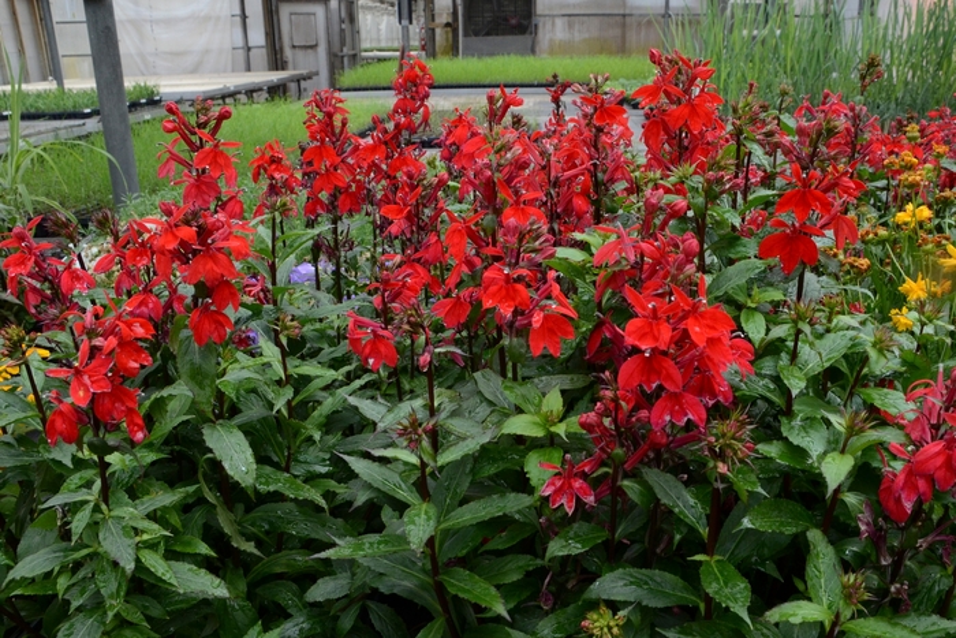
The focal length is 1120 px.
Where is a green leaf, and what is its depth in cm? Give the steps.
Position in the image: (643, 588)
Opposite edges: (592, 585), (697, 594)
Size in pixels = √((697 − 592)² + (594 − 585)²) = 105 px
Real size ≈ 10.0 cm
Depth = focal length × real size / size in pixels = 1120 × 10.0 / 105 = 106.7 cm
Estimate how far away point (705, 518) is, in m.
1.068
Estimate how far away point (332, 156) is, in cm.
148.9
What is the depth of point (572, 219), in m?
1.464
